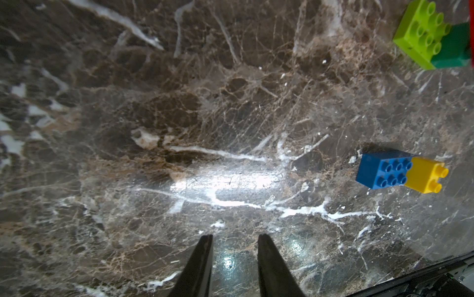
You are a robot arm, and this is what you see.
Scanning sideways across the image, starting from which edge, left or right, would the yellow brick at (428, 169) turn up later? left
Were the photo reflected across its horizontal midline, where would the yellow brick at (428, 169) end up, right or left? right
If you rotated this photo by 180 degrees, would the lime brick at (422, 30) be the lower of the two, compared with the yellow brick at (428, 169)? yes
